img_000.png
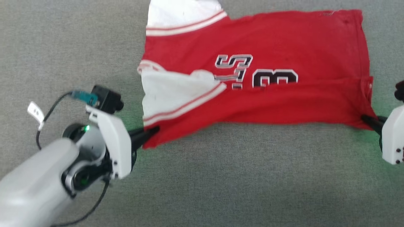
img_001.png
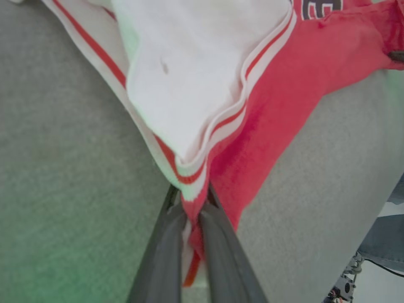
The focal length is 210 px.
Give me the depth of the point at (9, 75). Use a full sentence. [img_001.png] The distance between the lens and the point at (9, 75) is 9.9 centimetres.
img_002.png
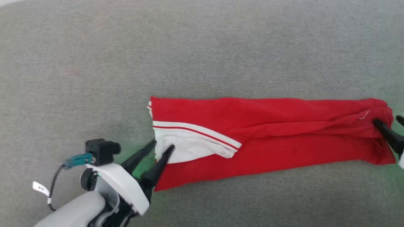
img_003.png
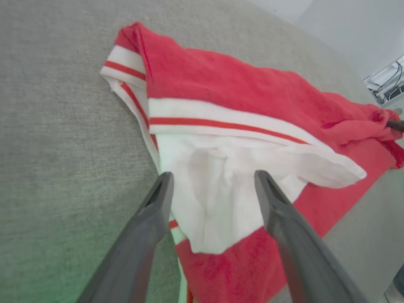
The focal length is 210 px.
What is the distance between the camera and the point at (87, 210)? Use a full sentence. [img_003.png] The point at (87, 210) sits 10.2 centimetres from the camera.
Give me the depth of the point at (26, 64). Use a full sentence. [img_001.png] The camera sees the point at (26, 64) at a depth of 10.2 centimetres.
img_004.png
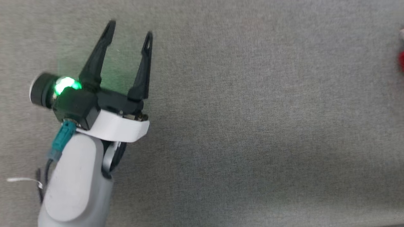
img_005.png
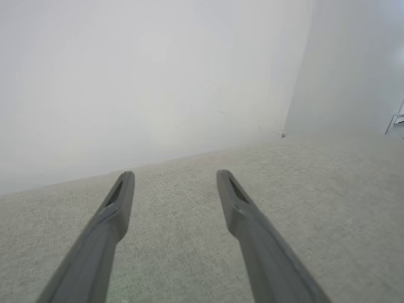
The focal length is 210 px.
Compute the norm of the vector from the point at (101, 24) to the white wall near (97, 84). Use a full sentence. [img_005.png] Taking depth into account, the point at (101, 24) and the white wall near (97, 84) are 9.6 centimetres apart.
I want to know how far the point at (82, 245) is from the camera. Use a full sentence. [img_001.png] Relative to the camera, the point at (82, 245) sits at a depth of 10.2 centimetres.
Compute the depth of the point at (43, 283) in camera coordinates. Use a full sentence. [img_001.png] The point at (43, 283) sits 9.4 centimetres from the camera.
